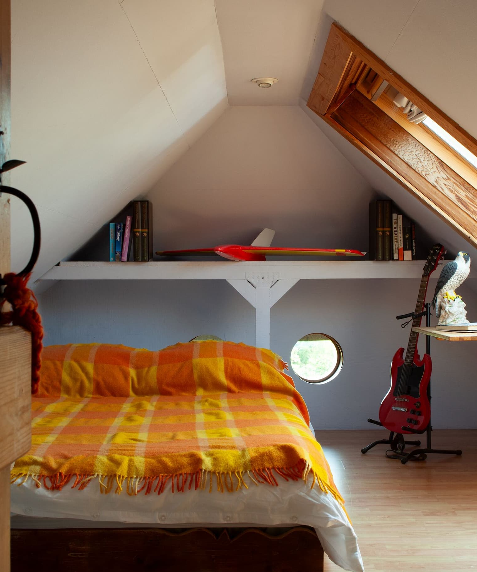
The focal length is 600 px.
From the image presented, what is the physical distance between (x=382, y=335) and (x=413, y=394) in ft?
2.86

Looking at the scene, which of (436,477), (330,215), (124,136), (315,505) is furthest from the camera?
(330,215)

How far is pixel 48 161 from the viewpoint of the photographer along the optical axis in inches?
92.1

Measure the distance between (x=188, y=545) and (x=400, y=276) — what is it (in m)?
2.36

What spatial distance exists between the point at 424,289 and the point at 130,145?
2.05 meters

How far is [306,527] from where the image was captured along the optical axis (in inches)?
91.0

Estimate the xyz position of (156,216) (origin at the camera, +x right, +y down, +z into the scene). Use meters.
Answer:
(-0.61, -0.51, 4.49)

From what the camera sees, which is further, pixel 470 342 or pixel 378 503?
pixel 470 342

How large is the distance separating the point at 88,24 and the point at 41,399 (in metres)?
2.17

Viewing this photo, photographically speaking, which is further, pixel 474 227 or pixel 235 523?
pixel 474 227

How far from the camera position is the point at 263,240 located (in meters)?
4.28

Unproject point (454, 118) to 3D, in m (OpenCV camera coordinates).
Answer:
(0.83, -0.65, 2.28)

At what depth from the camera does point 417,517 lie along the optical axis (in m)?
2.83

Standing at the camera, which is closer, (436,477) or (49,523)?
(49,523)

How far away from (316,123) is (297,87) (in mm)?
502

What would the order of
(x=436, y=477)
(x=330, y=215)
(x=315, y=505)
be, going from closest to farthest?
1. (x=315, y=505)
2. (x=436, y=477)
3. (x=330, y=215)

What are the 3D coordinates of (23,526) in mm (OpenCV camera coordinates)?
(-797, 892, 2287)

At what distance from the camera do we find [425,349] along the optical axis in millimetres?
4318

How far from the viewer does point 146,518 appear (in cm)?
222

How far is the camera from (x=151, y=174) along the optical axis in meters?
3.98

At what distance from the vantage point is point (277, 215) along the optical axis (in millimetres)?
4467

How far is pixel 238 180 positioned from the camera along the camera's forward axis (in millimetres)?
4382

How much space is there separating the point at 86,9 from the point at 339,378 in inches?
133
